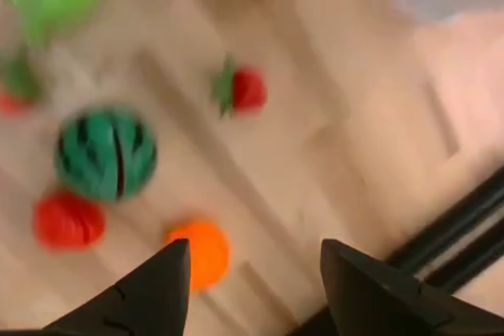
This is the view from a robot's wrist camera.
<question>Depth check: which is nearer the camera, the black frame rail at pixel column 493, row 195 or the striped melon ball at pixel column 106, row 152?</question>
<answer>The striped melon ball.</answer>
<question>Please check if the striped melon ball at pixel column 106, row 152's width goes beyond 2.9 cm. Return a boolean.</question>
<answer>True</answer>
